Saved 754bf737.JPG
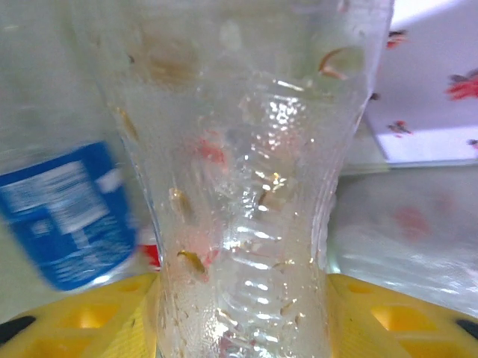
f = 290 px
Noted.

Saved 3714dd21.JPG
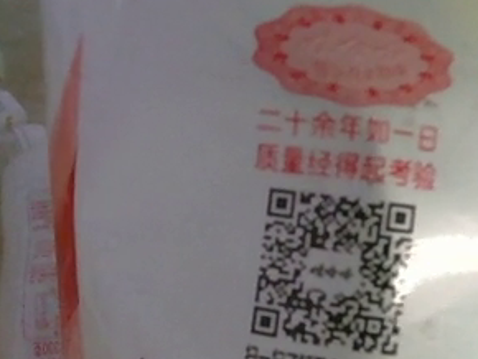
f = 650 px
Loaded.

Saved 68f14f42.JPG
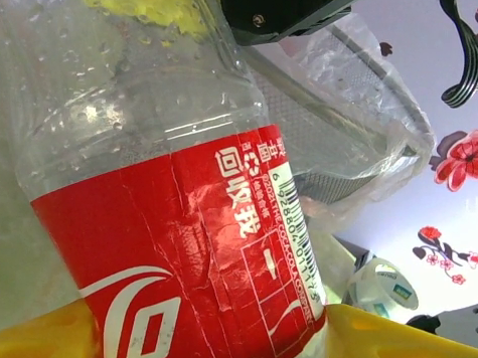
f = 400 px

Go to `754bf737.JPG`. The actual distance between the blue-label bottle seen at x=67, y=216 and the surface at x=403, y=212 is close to 17.5 inches.
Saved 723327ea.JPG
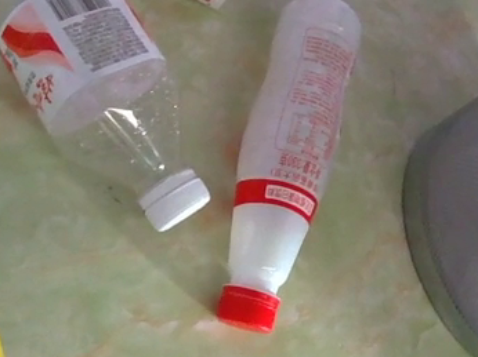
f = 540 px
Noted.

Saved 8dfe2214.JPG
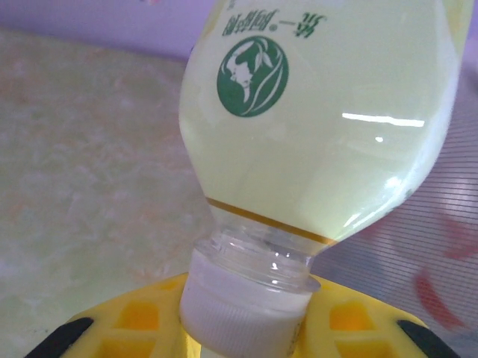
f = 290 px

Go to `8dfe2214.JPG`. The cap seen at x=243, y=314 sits 2.4 inches from the camera.
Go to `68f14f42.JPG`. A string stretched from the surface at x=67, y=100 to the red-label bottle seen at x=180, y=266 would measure 1.5 inches.
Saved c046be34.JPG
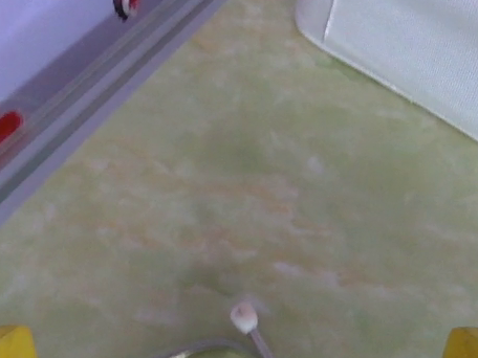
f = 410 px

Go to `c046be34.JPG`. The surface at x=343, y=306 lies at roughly 7.9 inches from the camera.
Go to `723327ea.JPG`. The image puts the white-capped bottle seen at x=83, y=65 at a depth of 9.5 inches.
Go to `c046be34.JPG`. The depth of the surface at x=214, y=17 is 13.1 inches.
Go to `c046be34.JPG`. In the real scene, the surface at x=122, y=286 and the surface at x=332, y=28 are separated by 8.6 inches, point to point.
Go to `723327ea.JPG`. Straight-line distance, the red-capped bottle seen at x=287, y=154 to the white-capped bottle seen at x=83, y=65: 4.5 inches.
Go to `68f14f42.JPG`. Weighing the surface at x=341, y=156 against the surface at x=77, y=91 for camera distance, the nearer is the surface at x=77, y=91.
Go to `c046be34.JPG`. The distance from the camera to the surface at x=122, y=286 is 8.0 inches.
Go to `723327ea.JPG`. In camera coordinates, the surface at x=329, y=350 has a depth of 12.4 inches.
